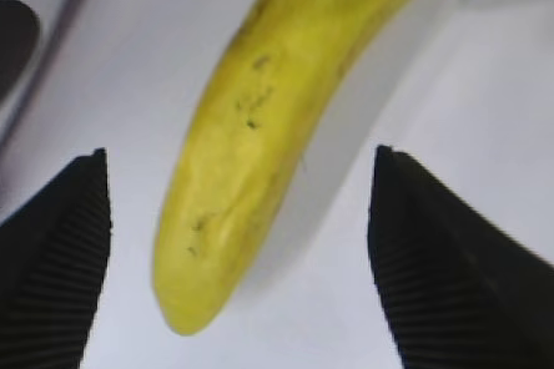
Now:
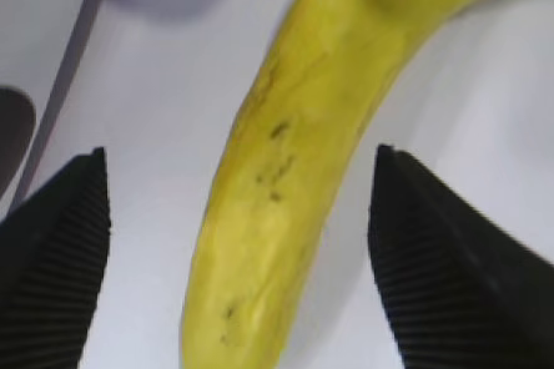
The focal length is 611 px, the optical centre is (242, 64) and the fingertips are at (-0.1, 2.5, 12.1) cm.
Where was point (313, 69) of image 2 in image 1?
[300, 7]
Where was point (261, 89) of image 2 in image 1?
[248, 21]
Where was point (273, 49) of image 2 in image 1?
out of view
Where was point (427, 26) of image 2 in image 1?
out of view
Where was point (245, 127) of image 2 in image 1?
[229, 56]
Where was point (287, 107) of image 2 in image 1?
[271, 41]
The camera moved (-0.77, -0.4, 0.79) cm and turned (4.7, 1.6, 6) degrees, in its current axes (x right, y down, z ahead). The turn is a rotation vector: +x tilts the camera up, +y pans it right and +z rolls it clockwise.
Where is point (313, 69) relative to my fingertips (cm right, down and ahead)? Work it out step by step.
Same point in image 1: (300, 7)
Lens distortion: small
Without the rotation = (300, 7) rotated by (-4.7, -1.6, -6) degrees = (279, 52)
Shift in x = 279 - 313 = -34 px
Pixels from centre = 279 - 242 = 37 px
Depth = (focal length * move right - pixels from centre * move ahead) / shift = (611 * (-0.77) - 37 * 0.79) / (-34) = (-470.47 - 29.23) / (-34) = -499.7 / (-34) = 14.7 cm
Right of the camera = (x - centre x) * depth / focal length = (313 - 242) * 14.7 / 611 = 1.7 cm
Down from the camera = (y - centre y) * depth / focal length = (69 - 64) * 14.7 / 611 = 0.1 cm
From the fingertips = (right, down, depth) - fingertips = (1.7, 0.1, 14.7) - (-0.1, 2.5, 12.1) = (1.8, -2.4, 2.6) cm
Between the fingers? no
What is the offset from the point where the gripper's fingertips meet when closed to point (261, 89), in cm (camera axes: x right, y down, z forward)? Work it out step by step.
Same point in image 1: (248, 21)
Lens distortion: small
Without the rotation = (248, 21) rotated by (-4.7, -1.6, -6) degrees = (229, 72)
Shift in x = 229 - 261 = -32 px
Pixels from centre = 229 - 242 = -13 px
Depth = (focal length * move right - pixels from centre * move ahead) / shift = (611 * (-0.77) - (-13) * 0.79) / (-32) = (-470.47 - (-10.27)) / (-32) = -460.2 / (-32) = 14.4 cm
Right of the camera = (x - centre x) * depth / focal length = (261 - 242) * 14.4 / 611 = 0.4 cm
Down from the camera = (y - centre y) * depth / focal length = (89 - 64) * 14.4 / 611 = 0.6 cm
From the fingertips = (right, down, depth) - fingertips = (0.4, 0.6, 14.4) - (-0.1, 2.5, 12.1) = (0.5, -1.9, 2.3) cm
Between the fingers? no
